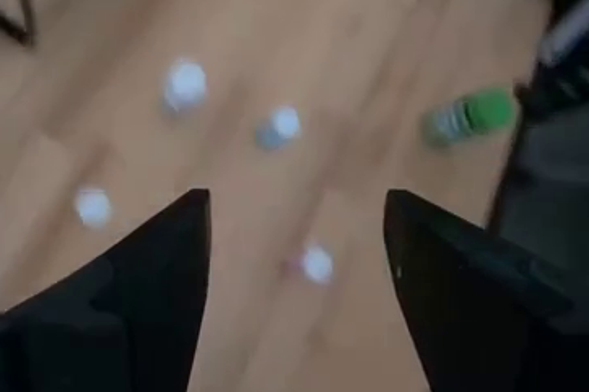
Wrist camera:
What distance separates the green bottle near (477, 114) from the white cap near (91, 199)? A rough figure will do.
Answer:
I get 38cm.
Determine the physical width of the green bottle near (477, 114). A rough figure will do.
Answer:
4cm
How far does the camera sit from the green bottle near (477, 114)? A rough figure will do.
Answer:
The depth is 54cm.
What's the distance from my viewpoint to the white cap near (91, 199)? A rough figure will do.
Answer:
42cm from the camera.
